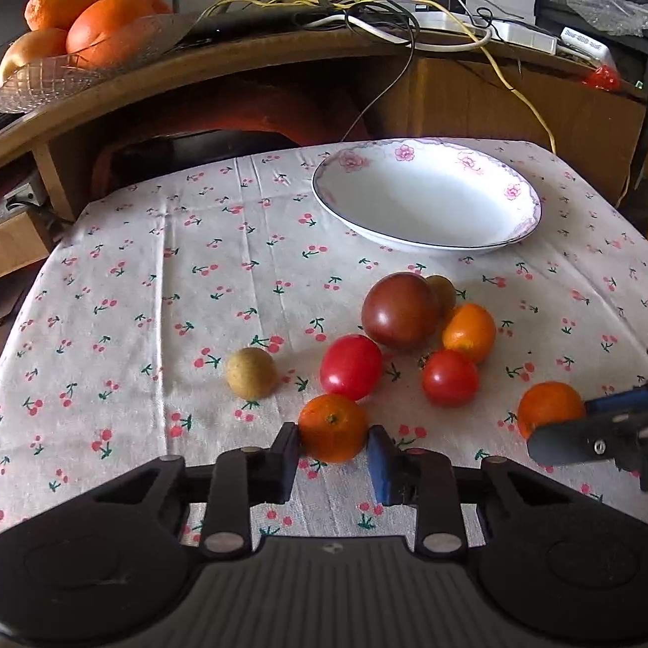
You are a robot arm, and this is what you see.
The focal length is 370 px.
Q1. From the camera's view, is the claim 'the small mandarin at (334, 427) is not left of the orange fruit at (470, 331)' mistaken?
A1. Yes.

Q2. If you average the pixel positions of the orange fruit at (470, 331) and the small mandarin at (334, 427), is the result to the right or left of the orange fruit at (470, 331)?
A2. Left.

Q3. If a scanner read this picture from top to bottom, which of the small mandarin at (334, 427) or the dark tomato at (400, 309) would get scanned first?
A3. The dark tomato.

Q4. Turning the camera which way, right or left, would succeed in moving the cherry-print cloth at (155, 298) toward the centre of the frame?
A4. Left.

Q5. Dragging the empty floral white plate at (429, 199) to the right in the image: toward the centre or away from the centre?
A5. Away from the centre.

